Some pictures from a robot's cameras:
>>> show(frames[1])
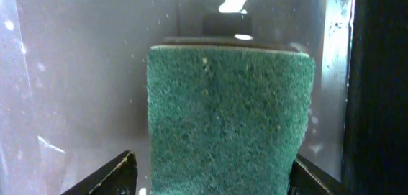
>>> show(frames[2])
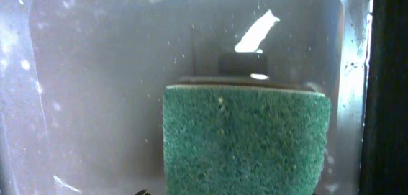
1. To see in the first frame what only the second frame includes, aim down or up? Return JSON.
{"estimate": "up"}
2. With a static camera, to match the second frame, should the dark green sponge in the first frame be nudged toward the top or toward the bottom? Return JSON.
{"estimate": "toward the bottom"}
